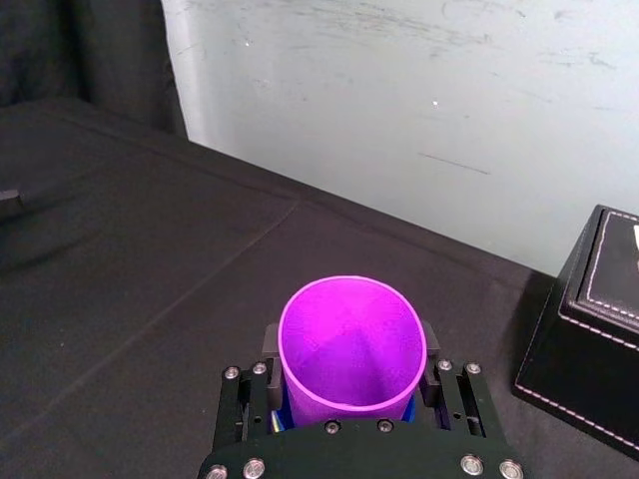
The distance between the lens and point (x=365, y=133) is 71 cm.
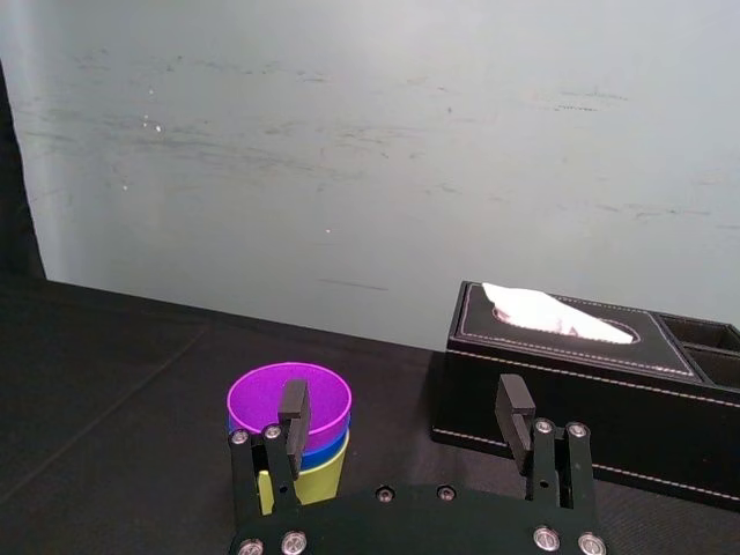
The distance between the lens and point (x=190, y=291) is 88 cm.
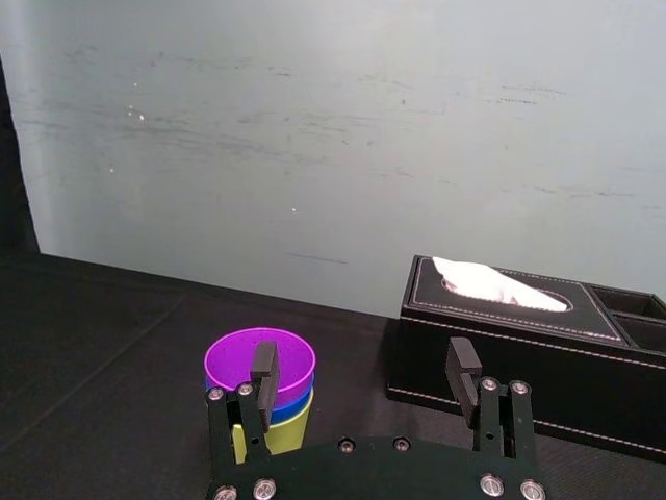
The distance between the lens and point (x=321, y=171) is 73 cm.
